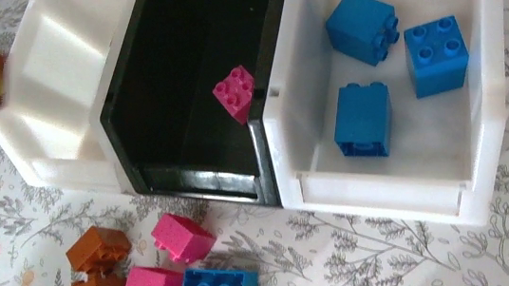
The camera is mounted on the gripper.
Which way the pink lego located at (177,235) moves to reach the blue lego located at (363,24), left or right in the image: right.
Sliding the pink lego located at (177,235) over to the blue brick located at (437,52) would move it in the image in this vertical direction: up.
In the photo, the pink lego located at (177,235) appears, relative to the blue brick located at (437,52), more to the left.
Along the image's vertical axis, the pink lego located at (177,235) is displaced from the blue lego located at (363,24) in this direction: down.
